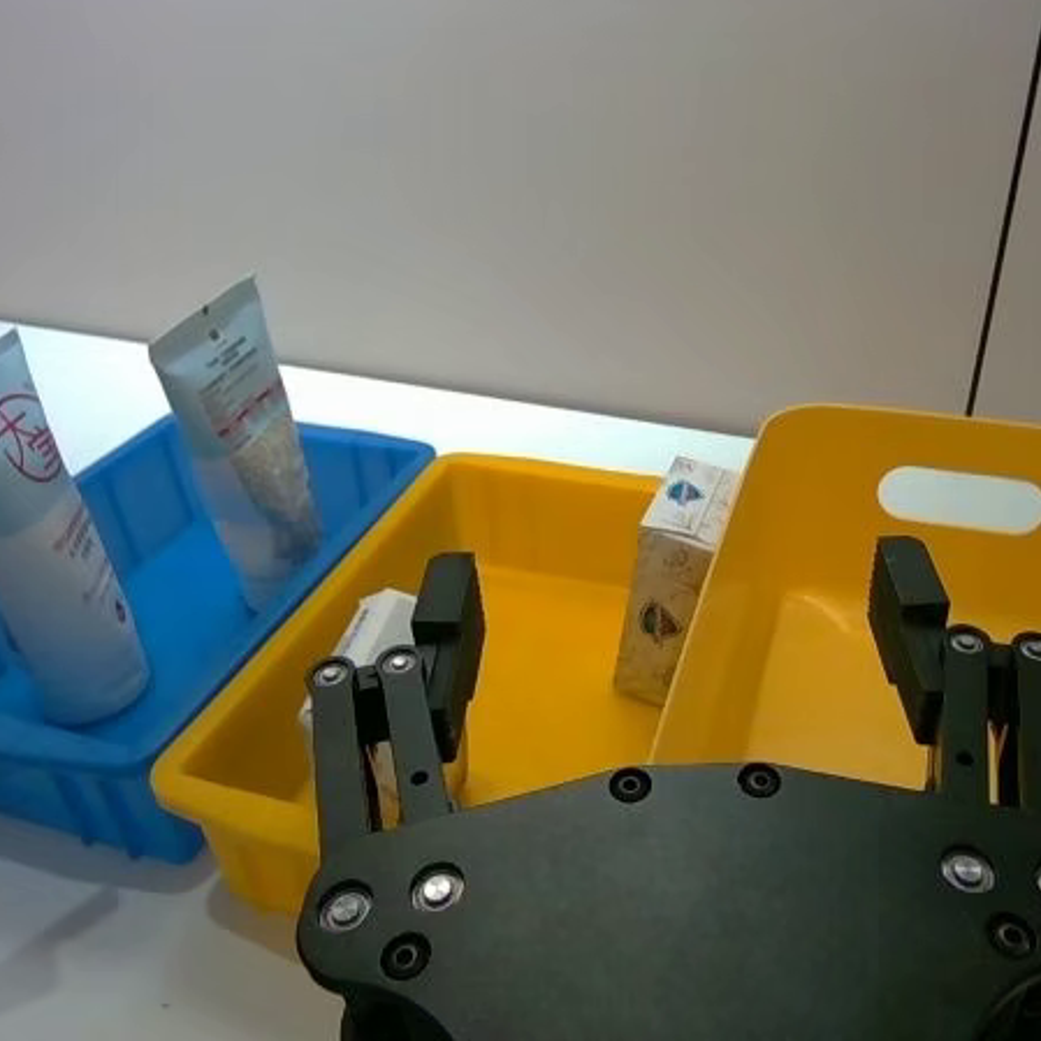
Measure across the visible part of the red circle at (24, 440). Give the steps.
Actual span ≈ 3.7 cm
Edge pixels: (7, 394), (40, 481)
Span in the image = √((40 - 7)² + (481 - 394)²) = 93 px
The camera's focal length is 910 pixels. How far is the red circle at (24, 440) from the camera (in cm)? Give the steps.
Distance from the camera = focal length · actual span / span in the image = 910 · 3.7 / 93 = 36.2 cm
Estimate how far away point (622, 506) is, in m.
0.48
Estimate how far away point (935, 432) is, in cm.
44.0
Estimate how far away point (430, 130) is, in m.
0.62
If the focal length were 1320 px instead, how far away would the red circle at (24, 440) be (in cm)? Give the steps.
Distance from the camera = focal length · actual span / span in the image = 1320 · 3.7 / 93 = 52.5 cm
